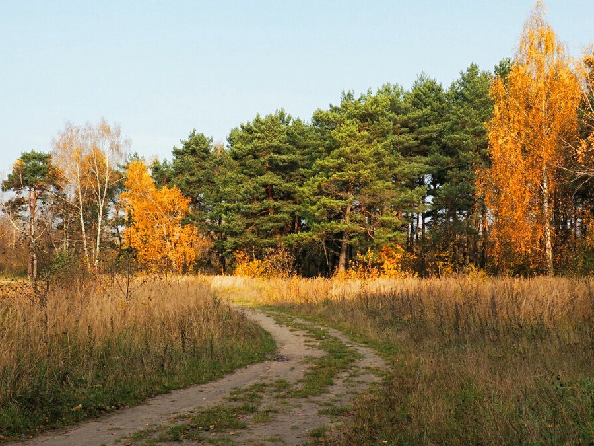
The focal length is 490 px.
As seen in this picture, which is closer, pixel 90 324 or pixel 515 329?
pixel 90 324

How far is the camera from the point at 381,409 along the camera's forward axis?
6319 mm

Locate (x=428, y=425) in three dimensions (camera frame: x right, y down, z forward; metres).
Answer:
(1.42, 2.17, 5.30)

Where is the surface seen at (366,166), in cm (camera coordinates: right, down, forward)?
(486, -391, 3432)

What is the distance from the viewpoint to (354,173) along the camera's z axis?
34.3m

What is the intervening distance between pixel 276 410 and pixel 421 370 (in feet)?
8.90

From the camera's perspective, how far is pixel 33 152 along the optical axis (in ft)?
145

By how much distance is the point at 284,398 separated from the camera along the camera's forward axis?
7.44 metres

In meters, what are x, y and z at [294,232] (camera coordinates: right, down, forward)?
(-0.19, 0.86, 42.85)

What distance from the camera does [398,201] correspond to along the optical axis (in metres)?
34.3

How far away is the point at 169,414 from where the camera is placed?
21.5 ft

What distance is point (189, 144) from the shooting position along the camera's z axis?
50.2 metres

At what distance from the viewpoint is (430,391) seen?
653 cm

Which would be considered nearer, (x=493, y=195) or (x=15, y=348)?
(x=15, y=348)

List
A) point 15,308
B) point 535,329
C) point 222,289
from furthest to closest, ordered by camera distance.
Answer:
point 222,289 > point 535,329 > point 15,308

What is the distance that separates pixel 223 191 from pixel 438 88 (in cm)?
2096

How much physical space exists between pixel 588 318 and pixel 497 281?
6.27 meters

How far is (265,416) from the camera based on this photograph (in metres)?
6.40

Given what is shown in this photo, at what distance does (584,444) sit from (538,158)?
2158cm

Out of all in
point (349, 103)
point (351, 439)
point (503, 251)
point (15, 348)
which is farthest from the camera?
point (349, 103)

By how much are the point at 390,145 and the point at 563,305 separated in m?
25.5

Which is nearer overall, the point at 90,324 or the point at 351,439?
the point at 351,439

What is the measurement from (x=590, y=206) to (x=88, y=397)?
86.5ft
